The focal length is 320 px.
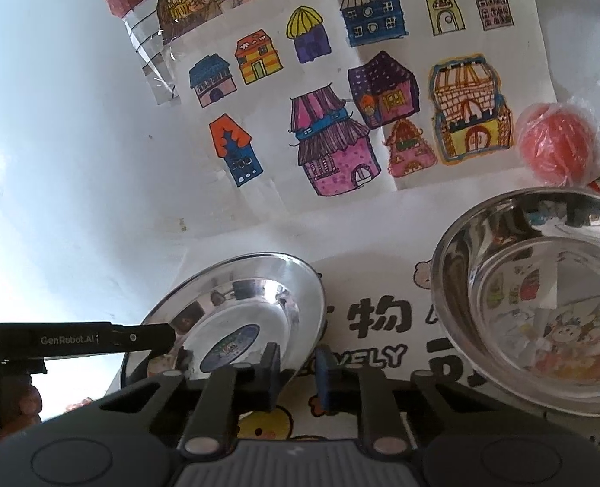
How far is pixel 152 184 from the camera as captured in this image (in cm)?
38.3

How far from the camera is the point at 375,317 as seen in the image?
0.19 metres

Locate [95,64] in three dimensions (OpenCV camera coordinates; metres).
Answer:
(-0.253, -0.234, 0.293)

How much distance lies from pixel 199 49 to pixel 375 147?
0.689 ft

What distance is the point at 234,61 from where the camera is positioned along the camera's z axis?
279 mm

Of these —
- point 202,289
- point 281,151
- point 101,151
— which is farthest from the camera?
point 101,151

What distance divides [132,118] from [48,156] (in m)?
0.21

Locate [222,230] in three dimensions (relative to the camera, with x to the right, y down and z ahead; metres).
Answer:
(-0.098, -0.017, 0.400)

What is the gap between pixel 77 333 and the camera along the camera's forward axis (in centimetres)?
14.2

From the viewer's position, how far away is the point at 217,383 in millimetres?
79

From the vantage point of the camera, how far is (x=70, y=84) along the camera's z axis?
1.018 feet

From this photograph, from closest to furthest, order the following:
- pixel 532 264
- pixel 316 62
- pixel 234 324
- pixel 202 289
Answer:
pixel 532 264 → pixel 234 324 → pixel 202 289 → pixel 316 62

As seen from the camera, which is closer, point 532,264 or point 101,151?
point 532,264

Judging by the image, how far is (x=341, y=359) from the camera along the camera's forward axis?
0.577 ft

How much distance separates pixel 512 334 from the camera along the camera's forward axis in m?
0.13

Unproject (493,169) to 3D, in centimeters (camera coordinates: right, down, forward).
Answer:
(19.6, -8.1, 27.6)

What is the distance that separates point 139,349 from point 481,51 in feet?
1.23

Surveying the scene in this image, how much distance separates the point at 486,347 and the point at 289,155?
27.1 centimetres

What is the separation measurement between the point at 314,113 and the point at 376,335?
0.724ft

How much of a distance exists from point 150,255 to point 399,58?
1.403 feet

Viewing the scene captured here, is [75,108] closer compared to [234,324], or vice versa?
[234,324]

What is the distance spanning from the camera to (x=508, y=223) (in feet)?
0.58

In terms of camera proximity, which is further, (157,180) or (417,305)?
(157,180)
